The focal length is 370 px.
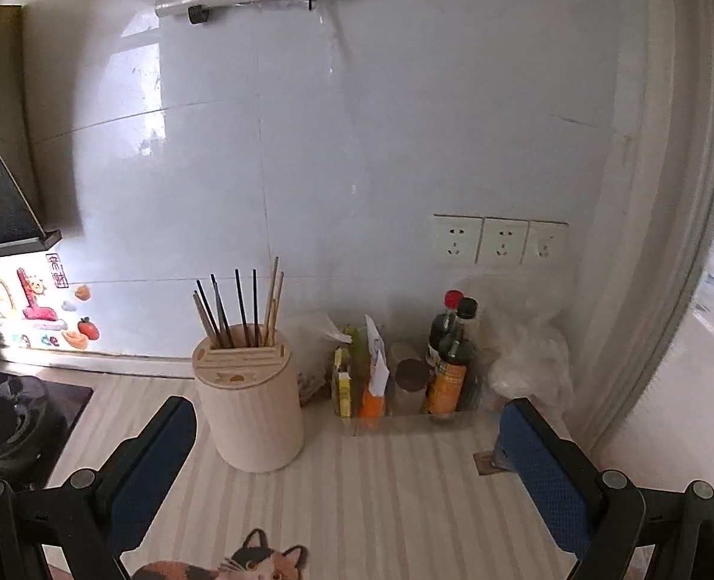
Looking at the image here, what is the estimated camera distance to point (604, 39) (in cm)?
39.0

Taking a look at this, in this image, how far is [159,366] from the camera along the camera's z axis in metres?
0.677

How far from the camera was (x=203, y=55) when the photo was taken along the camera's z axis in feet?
1.313

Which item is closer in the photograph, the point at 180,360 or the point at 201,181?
the point at 201,181

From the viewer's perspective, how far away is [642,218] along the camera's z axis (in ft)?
1.460

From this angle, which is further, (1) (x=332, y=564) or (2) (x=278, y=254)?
(2) (x=278, y=254)

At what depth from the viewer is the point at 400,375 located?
573 mm

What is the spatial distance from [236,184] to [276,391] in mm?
303

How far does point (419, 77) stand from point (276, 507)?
651mm

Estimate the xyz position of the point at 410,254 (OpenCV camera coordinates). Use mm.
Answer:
(86, -58, 587)

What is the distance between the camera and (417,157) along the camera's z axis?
50.5 centimetres

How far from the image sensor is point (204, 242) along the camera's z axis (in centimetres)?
55.6

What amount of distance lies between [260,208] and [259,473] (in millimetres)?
412

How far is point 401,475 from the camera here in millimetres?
525

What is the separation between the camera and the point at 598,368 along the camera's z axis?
1.859 feet

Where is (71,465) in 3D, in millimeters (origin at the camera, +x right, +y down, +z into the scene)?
(-520, 319, 459)

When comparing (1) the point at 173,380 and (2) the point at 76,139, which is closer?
(2) the point at 76,139

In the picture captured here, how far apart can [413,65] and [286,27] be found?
0.597 ft

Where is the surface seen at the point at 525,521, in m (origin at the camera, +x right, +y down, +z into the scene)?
(0.262, 0.353, 0.436)

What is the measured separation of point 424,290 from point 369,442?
0.276m

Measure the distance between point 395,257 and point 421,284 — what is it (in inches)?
2.70

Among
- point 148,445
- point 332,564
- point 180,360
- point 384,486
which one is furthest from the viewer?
point 180,360

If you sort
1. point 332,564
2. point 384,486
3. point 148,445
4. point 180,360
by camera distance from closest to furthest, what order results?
point 148,445 → point 332,564 → point 384,486 → point 180,360
